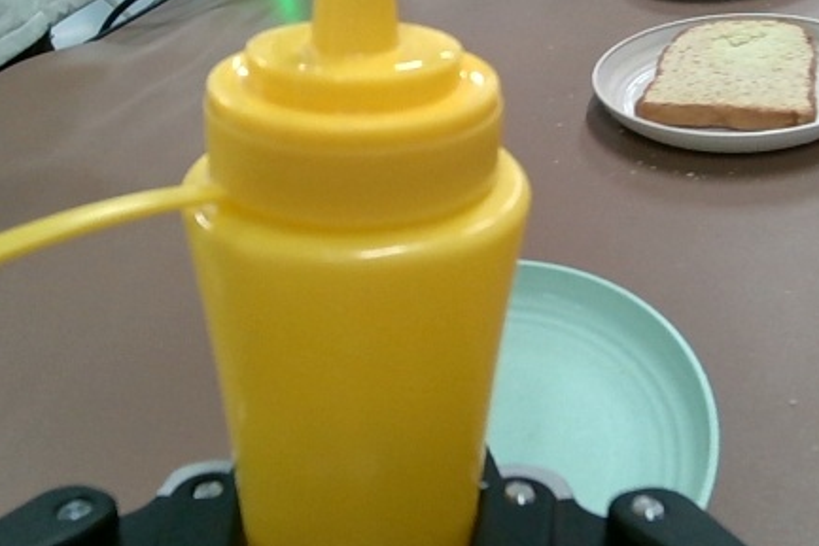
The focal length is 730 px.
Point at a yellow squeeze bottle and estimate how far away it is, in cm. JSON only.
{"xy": [356, 242], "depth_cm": 7.8}
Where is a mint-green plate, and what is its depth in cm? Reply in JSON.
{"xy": [604, 403], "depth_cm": 32.4}
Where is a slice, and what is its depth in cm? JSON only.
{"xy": [731, 72], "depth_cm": 52.7}
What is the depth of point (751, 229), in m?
0.413
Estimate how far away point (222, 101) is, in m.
0.081
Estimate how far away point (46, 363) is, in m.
0.428
